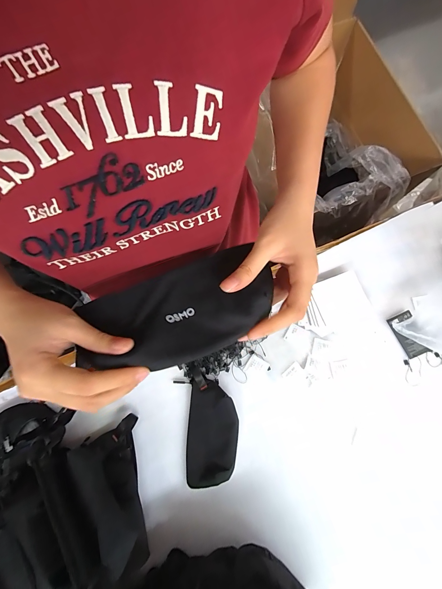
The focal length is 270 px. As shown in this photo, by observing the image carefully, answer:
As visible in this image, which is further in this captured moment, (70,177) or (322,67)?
(322,67)

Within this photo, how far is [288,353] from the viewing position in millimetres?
553

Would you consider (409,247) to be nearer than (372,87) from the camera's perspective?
Yes

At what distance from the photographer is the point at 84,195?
18.3cm

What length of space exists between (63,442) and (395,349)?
2.224 ft

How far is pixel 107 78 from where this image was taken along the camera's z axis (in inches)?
5.94

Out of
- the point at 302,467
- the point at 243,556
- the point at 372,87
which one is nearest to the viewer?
the point at 243,556

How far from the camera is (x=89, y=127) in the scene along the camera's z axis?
0.534 feet

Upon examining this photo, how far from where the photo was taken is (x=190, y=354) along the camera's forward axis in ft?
0.755

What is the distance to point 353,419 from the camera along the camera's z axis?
0.535m

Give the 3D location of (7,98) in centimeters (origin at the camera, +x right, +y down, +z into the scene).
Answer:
(-11.5, -10.6, 14.5)

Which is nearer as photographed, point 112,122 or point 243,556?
point 112,122

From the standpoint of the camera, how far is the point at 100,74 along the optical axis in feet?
0.489

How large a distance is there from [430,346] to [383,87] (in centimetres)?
93.7

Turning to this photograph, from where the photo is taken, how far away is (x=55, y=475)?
42.1cm

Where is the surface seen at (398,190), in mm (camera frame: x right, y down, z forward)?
(504, -295, 764)

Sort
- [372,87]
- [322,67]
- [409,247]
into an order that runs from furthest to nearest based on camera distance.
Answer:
[372,87] > [409,247] > [322,67]

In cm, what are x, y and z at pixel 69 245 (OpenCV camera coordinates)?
(-11.8, -3.8, 21.0)

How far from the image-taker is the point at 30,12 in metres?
0.126

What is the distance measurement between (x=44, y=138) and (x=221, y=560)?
615mm

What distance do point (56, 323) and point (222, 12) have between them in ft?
0.773

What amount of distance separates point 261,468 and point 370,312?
0.392 meters

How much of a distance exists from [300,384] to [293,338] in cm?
9.1
